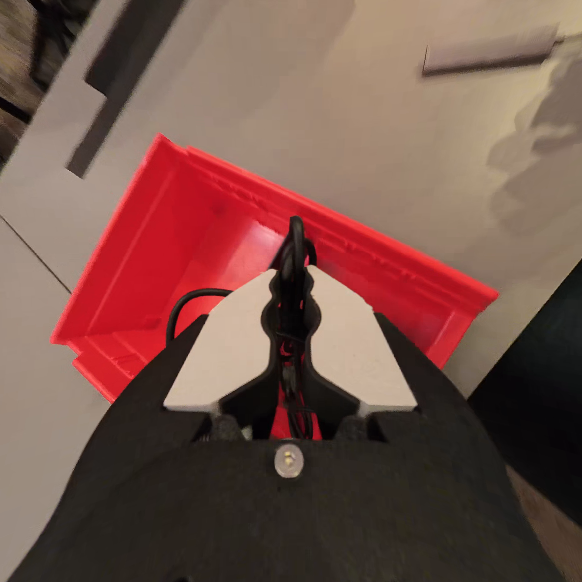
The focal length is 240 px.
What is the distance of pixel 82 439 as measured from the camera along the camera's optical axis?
1.114ft

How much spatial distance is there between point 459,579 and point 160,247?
29.9cm

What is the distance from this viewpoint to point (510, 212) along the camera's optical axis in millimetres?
225

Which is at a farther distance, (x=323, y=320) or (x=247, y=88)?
(x=247, y=88)

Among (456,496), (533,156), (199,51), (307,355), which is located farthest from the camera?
(199,51)

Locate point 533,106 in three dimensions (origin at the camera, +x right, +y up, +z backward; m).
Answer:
(0.226, 0.172, -0.228)

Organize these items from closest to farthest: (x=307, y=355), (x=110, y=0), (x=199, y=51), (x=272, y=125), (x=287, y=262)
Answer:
(x=307, y=355)
(x=287, y=262)
(x=272, y=125)
(x=199, y=51)
(x=110, y=0)

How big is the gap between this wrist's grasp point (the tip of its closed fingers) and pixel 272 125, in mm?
251

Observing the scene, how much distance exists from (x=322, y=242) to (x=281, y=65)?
0.852 feet

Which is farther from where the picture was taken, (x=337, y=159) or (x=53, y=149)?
(x=53, y=149)

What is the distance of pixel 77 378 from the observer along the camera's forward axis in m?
0.352

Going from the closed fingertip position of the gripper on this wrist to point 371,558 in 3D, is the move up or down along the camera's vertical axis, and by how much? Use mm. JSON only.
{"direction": "down", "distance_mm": 52}

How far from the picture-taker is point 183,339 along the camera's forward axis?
0.270 feet

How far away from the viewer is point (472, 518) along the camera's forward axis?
0.042 metres

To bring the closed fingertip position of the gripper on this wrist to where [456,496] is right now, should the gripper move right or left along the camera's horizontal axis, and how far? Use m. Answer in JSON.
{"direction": "right", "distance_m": 0.030}

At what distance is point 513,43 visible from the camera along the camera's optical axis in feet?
0.767

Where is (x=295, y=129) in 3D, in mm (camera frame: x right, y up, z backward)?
(6, 193, -292)

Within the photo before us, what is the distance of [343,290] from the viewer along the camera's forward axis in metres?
0.106

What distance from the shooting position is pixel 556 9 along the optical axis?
230 mm

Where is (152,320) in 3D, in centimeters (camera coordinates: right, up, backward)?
(-16.8, -3.6, -29.7)

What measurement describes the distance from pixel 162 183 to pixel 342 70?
0.243 metres

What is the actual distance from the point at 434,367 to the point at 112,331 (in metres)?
0.304

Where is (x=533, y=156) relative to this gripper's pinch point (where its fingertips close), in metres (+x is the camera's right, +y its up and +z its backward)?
(0.222, 0.113, -0.082)

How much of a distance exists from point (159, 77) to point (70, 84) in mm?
189

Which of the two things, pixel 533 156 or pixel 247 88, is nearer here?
pixel 533 156

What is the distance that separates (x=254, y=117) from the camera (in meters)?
0.309

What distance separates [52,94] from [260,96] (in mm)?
399
